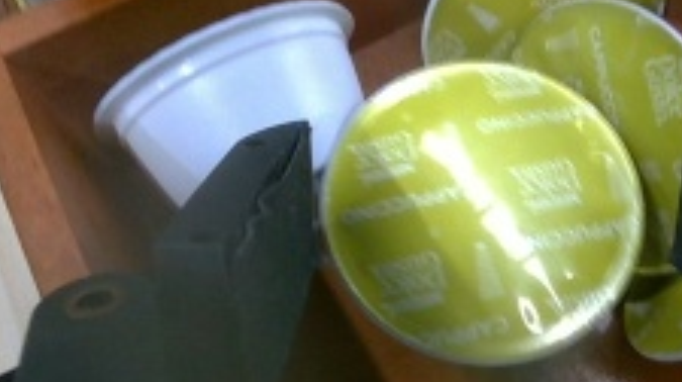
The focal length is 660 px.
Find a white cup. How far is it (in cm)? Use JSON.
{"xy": [231, 74], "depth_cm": 11.0}
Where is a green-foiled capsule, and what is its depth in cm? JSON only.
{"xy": [468, 144], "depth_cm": 11.3}
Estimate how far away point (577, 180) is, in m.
0.111
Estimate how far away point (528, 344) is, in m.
0.099
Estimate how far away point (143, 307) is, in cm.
6.1
